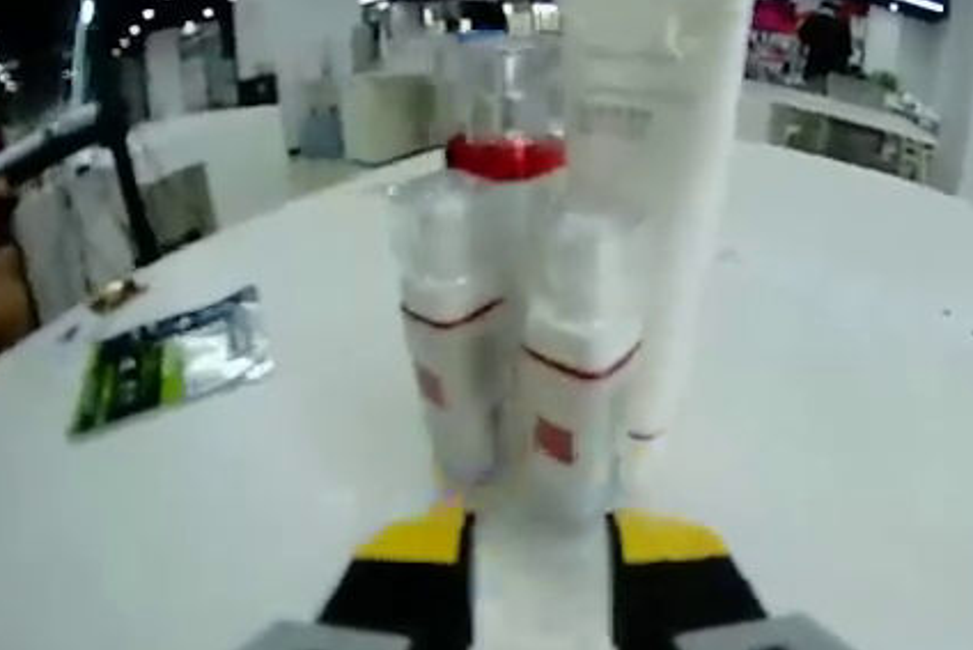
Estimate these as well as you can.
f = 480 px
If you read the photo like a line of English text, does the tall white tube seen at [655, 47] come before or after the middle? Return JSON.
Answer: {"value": "after"}
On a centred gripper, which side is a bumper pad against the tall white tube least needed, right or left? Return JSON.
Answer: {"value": "left"}
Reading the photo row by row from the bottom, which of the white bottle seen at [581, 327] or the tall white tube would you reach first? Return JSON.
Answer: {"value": "the white bottle"}
